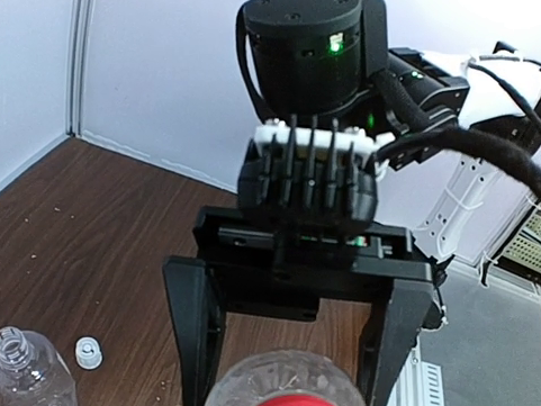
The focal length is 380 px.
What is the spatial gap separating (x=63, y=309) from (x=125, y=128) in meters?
0.473

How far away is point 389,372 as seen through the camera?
138 mm

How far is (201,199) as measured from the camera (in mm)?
717

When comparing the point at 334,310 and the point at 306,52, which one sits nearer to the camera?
the point at 306,52

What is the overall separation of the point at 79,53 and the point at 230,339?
0.657 meters

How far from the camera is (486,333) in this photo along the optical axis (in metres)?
0.631

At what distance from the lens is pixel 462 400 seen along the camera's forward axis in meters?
0.492

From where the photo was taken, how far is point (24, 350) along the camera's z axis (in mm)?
243

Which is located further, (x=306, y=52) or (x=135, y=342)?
(x=135, y=342)

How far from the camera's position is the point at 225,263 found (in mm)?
174

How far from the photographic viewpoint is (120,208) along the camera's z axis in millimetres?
634

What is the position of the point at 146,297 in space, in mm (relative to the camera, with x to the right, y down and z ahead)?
(-177, 131, 505)

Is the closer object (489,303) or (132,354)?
(132,354)

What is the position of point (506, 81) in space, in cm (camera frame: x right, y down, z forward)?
(21.2, -11.6, 28.7)

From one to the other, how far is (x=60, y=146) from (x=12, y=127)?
0.136 metres

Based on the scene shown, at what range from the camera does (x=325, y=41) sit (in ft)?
0.511

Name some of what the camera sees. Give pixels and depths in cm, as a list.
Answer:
- white cap (90, 351): 39.5 cm
- open rounded bottle (32, 387): 24.3 cm

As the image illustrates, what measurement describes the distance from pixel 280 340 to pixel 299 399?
0.464 meters
